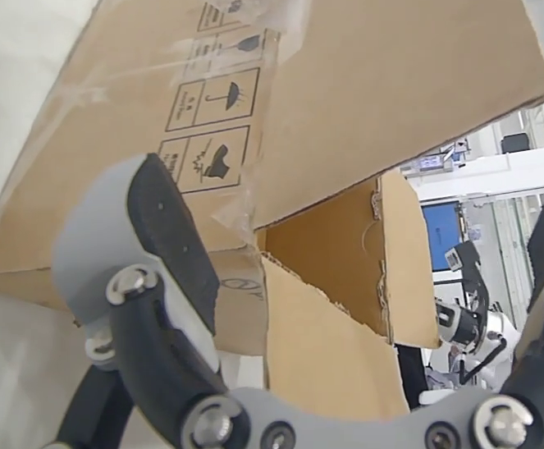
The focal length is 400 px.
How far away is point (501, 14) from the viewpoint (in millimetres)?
115

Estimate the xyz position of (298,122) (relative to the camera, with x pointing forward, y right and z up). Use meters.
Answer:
(0.172, 0.011, 0.045)

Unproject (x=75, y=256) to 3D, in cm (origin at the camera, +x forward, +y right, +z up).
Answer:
(9.8, -4.3, -0.7)

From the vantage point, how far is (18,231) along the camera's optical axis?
0.231 m

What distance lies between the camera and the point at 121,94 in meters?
0.240

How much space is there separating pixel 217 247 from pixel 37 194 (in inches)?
4.77

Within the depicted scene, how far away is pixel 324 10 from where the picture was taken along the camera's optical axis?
0.599ft

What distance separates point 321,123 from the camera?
0.533 feet

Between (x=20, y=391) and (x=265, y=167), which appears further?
(x=20, y=391)

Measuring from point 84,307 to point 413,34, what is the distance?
5.47 inches

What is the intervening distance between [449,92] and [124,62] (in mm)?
205

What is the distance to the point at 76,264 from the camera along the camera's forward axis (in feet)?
0.321

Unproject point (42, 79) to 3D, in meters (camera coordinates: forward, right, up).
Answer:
(0.273, -0.148, 0.094)

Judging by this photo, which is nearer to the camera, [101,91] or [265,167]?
[265,167]

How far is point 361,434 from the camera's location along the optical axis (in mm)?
68

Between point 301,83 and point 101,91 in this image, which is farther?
point 101,91

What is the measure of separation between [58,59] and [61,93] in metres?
0.036

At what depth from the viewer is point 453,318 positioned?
535mm

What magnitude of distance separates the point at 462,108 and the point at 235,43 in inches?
5.60

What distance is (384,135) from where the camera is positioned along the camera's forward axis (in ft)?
0.453

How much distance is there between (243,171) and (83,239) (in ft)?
0.299
